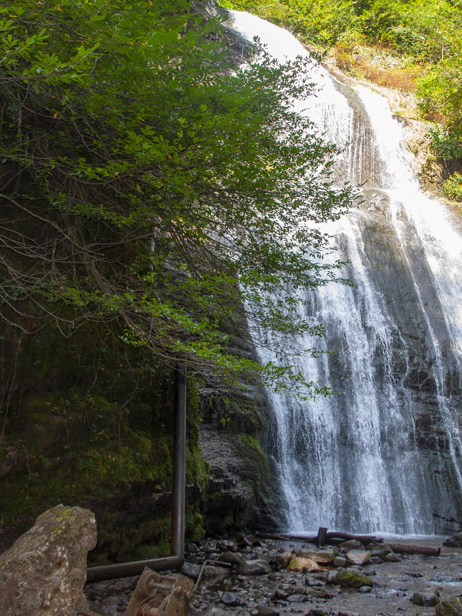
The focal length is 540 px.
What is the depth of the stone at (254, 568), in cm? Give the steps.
Edge pixels: (238, 569), (269, 566)
True span ≈ 36.4 cm
Apparent span = √((269 − 238)² + (569 − 566)²) = 31 px
Distance from the camera = focal length × true span / apparent span = 540 × 36.4 / 31 = 634.1 cm
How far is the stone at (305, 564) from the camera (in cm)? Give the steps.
Edge pixels: (288, 563), (323, 569)
True span ≈ 42.7 cm
Apparent span = √((323 − 288)² + (569 − 563)²) = 36 px
Distance from the camera = focal length × true span / apparent span = 540 × 42.7 / 36 = 640.5 cm
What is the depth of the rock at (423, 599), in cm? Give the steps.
Edge pixels: (410, 597), (439, 600)
True span ≈ 30.5 cm
Apparent span = √((439 − 410)² + (600 − 597)²) = 29 px
Distance from the camera = focal length × true span / apparent span = 540 × 30.5 / 29 = 567.9 cm
